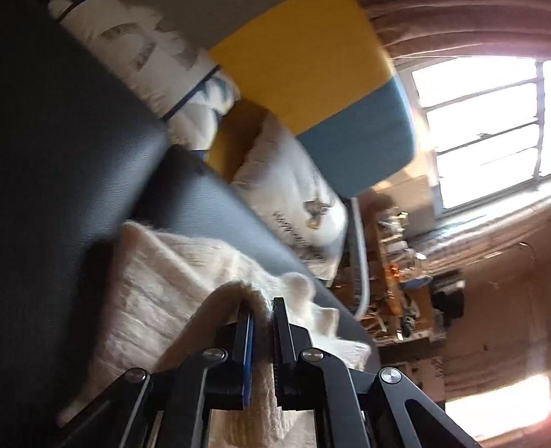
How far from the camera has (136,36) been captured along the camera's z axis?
31.6 centimetres

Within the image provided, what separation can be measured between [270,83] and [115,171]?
60.8cm

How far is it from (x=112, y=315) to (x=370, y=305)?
4.942 ft

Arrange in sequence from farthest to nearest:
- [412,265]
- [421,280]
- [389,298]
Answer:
1. [421,280]
2. [412,265]
3. [389,298]

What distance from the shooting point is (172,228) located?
0.208 metres

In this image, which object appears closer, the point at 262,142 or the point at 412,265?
the point at 262,142

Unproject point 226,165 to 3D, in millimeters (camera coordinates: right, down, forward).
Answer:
(-120, -148, 618)

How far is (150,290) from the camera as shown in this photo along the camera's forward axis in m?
0.136

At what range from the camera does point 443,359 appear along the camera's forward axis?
2156mm

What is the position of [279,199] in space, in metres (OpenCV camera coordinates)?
(0.011, -0.062, 0.642)

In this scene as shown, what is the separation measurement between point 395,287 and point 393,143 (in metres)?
0.891

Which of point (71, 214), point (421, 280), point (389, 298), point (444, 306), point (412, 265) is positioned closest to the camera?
point (71, 214)

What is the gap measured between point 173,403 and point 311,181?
0.706 m

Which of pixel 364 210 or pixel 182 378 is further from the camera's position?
pixel 364 210

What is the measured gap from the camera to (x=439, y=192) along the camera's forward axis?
139.1cm

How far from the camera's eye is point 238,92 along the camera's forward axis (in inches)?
25.54

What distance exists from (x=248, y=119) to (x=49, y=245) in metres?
0.660

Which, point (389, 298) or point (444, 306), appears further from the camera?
point (444, 306)

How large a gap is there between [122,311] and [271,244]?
23.8 centimetres

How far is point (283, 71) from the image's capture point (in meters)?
0.624

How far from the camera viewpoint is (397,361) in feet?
7.683

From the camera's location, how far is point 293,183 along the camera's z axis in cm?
67.0

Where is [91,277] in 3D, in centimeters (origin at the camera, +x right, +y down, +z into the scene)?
(-12.0, 3.4, 13.3)
